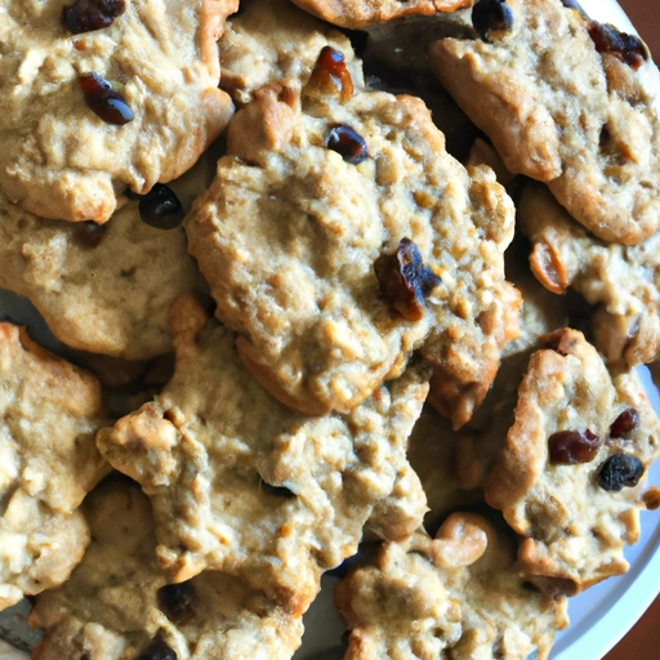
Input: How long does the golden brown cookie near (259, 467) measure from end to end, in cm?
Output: 6.4
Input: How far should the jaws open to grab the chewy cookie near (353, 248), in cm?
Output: 5.9
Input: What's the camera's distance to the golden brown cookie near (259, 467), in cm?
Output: 22.9
